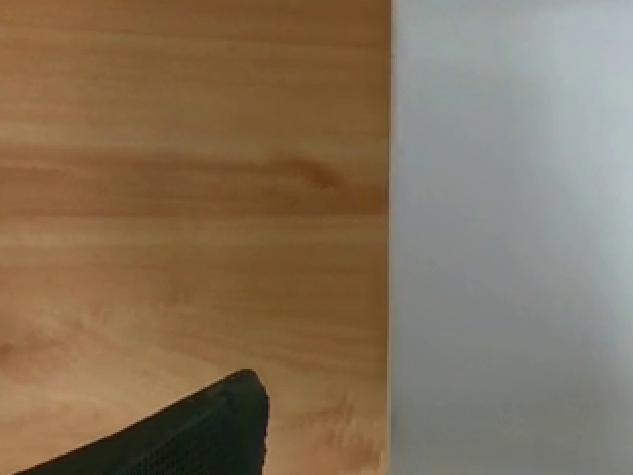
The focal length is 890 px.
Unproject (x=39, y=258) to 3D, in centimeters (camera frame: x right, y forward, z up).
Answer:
(-8.1, 29.5, -0.7)

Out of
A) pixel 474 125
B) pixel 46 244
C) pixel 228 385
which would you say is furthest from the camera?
pixel 46 244

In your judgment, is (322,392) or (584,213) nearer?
(584,213)

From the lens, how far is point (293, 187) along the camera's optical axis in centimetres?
29.6

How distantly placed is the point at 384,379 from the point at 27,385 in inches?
4.27

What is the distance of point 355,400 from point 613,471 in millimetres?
150

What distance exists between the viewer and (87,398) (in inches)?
11.66

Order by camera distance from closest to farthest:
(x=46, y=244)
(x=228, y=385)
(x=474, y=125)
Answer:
(x=228, y=385), (x=474, y=125), (x=46, y=244)

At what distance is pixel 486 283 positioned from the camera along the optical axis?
16.1 cm

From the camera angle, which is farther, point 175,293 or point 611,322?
point 175,293

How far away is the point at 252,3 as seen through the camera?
29.4cm

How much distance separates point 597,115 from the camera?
155 millimetres

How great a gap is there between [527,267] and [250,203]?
150mm

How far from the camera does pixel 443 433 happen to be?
161mm

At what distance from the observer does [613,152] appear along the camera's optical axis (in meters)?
0.154

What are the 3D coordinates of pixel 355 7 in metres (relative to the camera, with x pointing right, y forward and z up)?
(0.014, 0.295, 0.075)

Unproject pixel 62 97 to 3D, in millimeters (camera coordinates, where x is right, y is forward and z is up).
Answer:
(-73, 293, 42)

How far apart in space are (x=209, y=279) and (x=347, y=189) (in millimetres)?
52

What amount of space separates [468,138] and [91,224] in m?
0.163

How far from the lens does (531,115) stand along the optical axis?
0.158 metres

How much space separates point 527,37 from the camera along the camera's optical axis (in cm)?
15.9

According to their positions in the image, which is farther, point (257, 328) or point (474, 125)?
point (257, 328)

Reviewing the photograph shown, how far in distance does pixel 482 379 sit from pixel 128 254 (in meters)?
0.161
